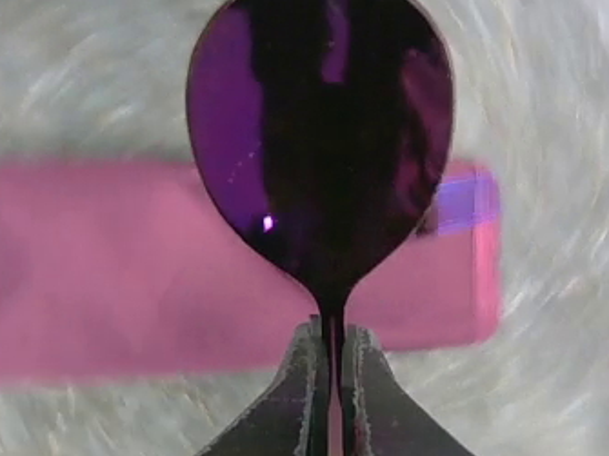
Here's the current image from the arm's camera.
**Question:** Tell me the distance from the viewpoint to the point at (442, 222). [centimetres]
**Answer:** 33.9 cm

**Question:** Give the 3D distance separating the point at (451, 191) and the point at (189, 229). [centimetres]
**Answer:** 13.1 cm

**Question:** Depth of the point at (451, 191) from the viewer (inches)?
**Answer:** 13.5 in

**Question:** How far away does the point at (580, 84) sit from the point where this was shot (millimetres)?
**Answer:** 392 mm

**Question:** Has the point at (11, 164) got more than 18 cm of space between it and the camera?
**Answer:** yes

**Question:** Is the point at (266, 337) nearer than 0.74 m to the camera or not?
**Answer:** yes

